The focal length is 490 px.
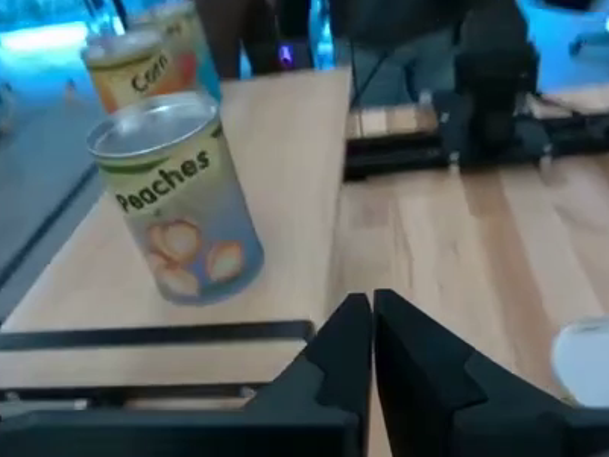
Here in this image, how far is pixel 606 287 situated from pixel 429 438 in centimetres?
43.2

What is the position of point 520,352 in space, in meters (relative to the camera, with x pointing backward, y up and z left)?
(-0.386, -0.099, -0.172)

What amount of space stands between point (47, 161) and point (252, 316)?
2.958m

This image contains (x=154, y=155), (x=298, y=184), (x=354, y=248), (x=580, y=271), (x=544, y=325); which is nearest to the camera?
(x=154, y=155)

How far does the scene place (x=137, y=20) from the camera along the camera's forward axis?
0.440 m

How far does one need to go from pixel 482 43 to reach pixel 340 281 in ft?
0.988

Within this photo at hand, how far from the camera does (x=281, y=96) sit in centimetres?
49.8

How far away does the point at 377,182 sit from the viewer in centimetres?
61.3

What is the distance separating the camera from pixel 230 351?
0.248m

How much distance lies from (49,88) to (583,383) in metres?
4.286

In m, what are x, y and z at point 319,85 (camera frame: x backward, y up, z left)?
(-0.506, 0.147, -0.016)

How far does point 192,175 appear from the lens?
0.236 metres

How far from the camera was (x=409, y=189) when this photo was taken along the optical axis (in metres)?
0.589

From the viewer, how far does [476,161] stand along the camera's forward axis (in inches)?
23.23

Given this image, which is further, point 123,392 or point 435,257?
point 435,257

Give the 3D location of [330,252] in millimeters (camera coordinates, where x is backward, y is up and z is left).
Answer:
(-297, -15, -16)

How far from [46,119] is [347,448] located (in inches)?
150.17

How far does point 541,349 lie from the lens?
0.385 m

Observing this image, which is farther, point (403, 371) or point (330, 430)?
point (403, 371)

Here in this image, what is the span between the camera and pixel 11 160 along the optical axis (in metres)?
2.927

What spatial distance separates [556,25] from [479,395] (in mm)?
3782

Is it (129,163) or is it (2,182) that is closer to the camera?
(129,163)

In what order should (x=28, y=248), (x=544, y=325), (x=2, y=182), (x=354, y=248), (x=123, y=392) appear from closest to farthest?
(x=123, y=392) < (x=544, y=325) < (x=354, y=248) < (x=28, y=248) < (x=2, y=182)
